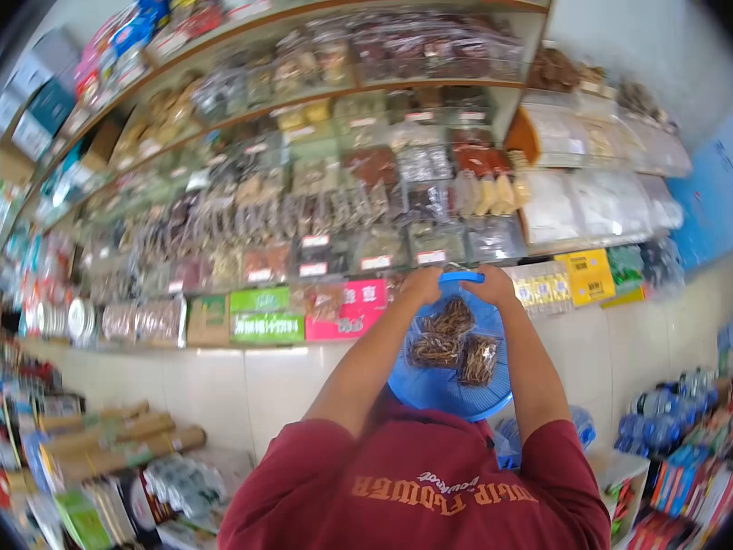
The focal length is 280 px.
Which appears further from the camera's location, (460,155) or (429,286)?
(460,155)

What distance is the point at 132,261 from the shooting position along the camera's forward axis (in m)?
0.98

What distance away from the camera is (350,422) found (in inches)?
14.87

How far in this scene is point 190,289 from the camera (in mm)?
999

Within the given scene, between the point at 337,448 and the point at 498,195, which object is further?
the point at 498,195

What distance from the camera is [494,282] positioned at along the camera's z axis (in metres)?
0.56

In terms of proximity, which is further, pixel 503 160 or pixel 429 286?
pixel 503 160

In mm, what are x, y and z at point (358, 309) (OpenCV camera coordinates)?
(-28, 117, 944)

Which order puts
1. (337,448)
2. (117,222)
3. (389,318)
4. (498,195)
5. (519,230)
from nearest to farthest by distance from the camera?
1. (337,448)
2. (389,318)
3. (498,195)
4. (519,230)
5. (117,222)

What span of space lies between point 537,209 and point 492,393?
0.70 m

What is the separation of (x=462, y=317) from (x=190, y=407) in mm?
2062

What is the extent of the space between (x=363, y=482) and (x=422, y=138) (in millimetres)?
976

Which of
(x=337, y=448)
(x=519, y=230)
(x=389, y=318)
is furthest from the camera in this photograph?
(x=519, y=230)

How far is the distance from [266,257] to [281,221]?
19.7 centimetres

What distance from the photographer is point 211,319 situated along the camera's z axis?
1020 millimetres

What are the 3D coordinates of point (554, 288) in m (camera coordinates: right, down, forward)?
(0.703, 0.047, 0.884)

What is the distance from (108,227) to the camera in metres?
1.18

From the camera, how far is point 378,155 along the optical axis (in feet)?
3.37

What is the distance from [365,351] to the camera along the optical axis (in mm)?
463

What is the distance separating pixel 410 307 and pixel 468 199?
473 millimetres

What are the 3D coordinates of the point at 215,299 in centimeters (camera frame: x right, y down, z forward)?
(-61.9, 9.9, 103.2)

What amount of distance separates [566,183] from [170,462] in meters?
2.43

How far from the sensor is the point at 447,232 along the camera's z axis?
36.84 inches
